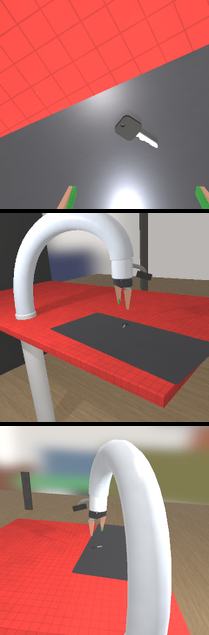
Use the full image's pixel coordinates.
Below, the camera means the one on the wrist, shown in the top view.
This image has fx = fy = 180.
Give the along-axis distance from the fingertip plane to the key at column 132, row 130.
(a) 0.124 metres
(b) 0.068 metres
b
